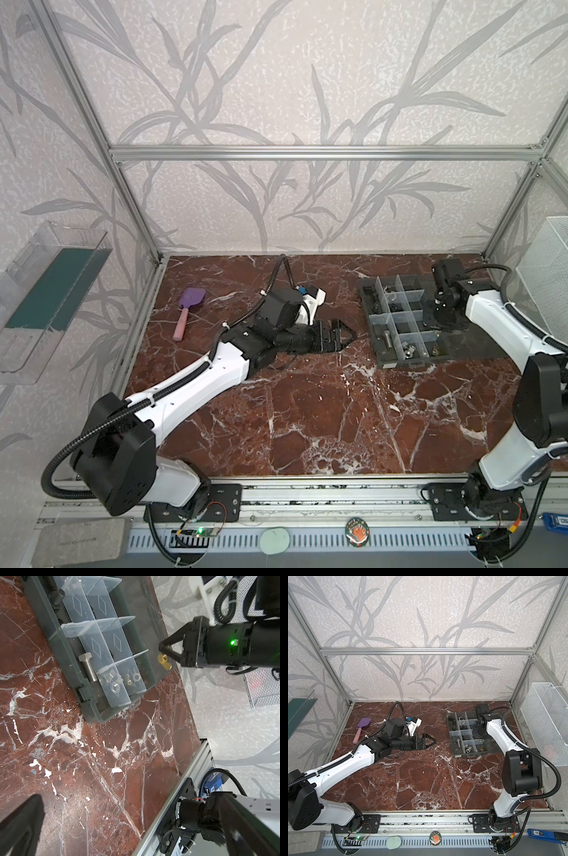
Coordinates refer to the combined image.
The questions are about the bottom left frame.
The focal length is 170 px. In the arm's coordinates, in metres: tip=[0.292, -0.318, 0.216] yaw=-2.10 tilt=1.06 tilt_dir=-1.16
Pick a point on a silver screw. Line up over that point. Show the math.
Silver screw: at (88, 666)
Spot straight below the gripper: (17, 784)
Offset right in the picture ≈ 0.077 m
Offset up in the picture ≈ 0.183 m
Picture right, in the arm's axes = (cos(yaw), sin(yaw)) = (cos(-2.10), sin(-2.10)) = (-0.505, -0.863)
Picture up, in the arm's axes = (-sin(yaw), cos(yaw)) = (0.863, -0.505)
Move = offset right × picture right + offset up × picture up = 0.077 × (-0.505, -0.863) + 0.183 × (0.863, -0.505) = (0.119, -0.159) m
Target = tip + move = (0.292, -0.318) + (0.119, -0.159) = (0.411, -0.477) m
Distance to move = √(0.119² + (-0.159)²) = 0.199 m
Lined up before moving (within 0.02 m)? 0.199 ≥ 0.02, so no
